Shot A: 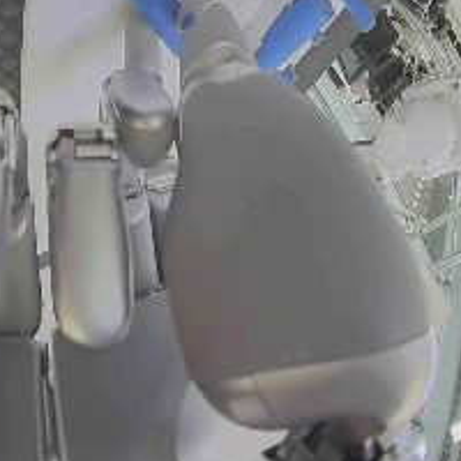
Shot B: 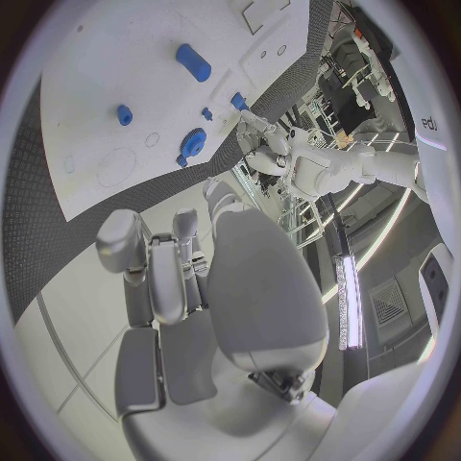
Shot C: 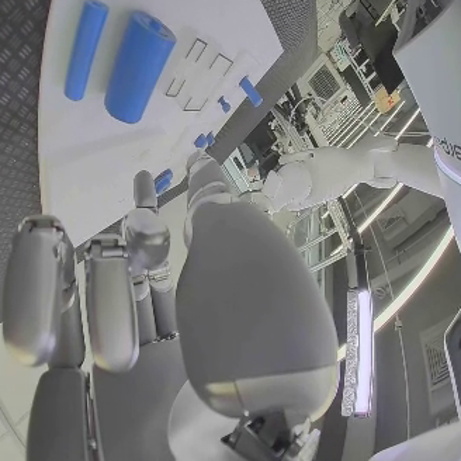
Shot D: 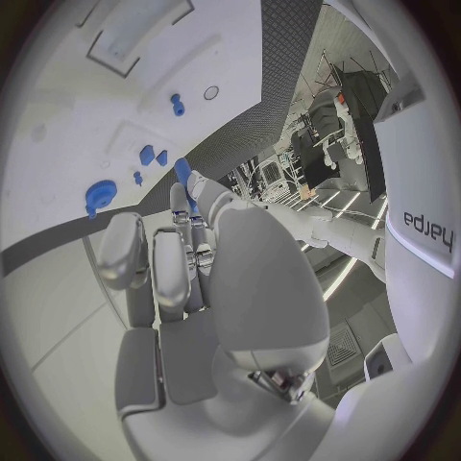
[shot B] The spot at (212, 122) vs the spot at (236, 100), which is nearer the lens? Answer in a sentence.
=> That's the spot at (236, 100).
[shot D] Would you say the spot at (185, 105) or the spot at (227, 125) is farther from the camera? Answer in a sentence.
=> I think the spot at (227, 125).
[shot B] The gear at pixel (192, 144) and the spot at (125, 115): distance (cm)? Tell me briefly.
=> Roughly 16.0cm.
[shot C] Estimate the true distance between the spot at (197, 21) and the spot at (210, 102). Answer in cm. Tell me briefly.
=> Somewhere around 15.1cm.
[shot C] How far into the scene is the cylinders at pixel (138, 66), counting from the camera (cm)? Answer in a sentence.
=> It's about 9.0cm away.
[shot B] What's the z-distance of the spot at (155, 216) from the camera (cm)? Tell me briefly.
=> Roughly 106.9cm from the viewpoint.
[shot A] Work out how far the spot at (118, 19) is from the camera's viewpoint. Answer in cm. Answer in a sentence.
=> I'd estimate 11.1cm.
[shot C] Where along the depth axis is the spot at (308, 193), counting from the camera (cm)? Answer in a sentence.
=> It's 44.7cm away.
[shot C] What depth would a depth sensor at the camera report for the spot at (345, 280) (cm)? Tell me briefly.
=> Maybe 274.3cm.
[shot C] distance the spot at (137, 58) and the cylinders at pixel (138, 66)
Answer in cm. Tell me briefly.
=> 0.5cm or so.
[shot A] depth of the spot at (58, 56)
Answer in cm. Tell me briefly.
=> About 10.6cm from the camera.
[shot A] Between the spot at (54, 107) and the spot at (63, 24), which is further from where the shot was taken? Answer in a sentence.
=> I'd go with the spot at (54, 107).
